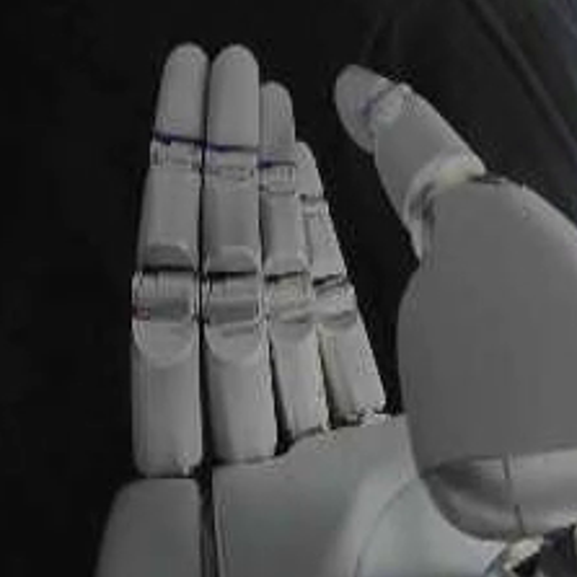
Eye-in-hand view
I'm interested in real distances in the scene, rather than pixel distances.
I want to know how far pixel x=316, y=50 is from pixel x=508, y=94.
617 mm

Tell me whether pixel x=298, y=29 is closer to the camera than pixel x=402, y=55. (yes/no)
yes

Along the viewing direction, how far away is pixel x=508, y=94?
783 mm

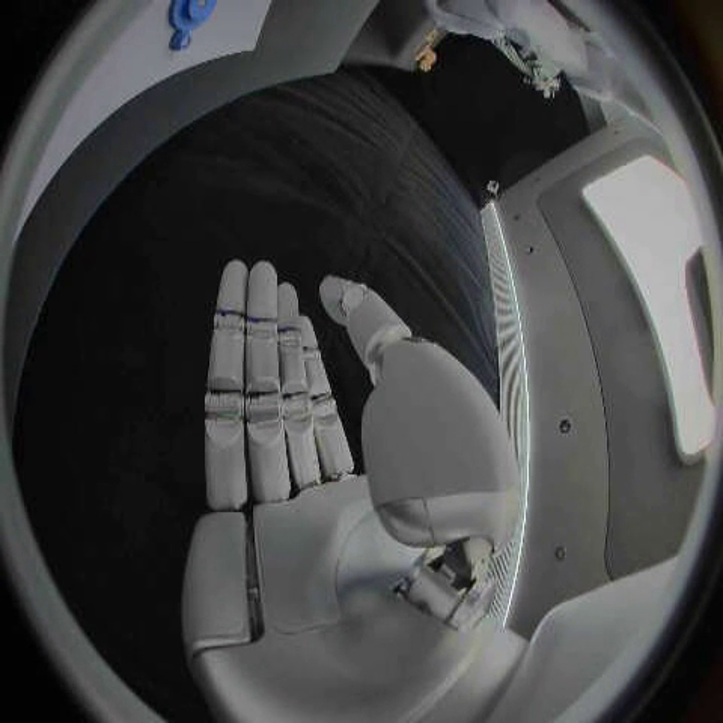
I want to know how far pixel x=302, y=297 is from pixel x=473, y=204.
2597 mm

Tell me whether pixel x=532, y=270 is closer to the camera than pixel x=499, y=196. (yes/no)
yes

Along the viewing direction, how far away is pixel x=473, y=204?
2007 mm

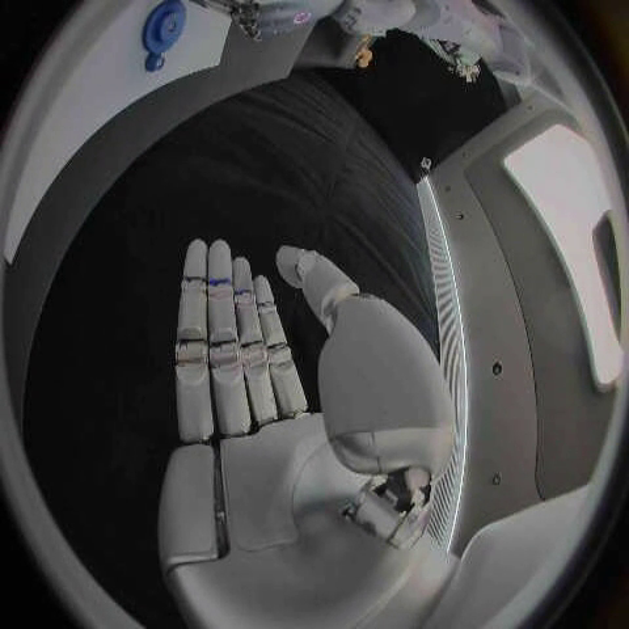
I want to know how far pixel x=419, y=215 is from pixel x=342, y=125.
1440 mm

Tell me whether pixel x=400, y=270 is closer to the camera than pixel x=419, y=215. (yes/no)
yes

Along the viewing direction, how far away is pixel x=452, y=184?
1882 mm

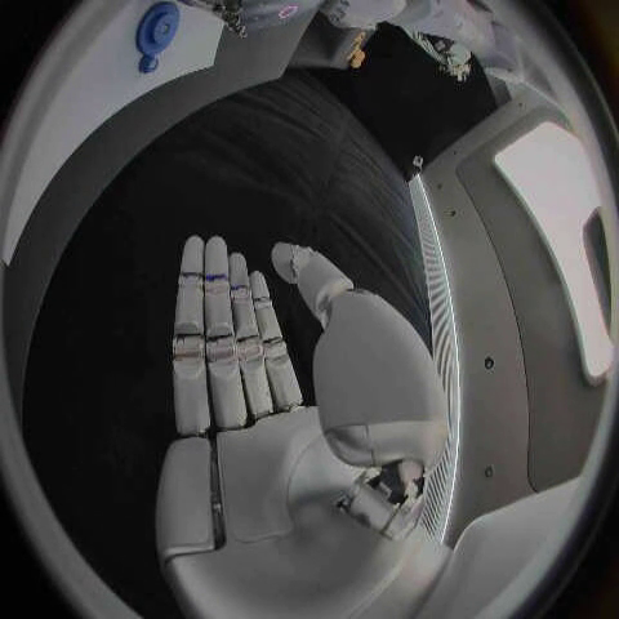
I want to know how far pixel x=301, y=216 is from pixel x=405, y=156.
2668 mm

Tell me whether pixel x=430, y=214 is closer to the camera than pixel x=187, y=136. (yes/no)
no

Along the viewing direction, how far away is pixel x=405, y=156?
2103 mm

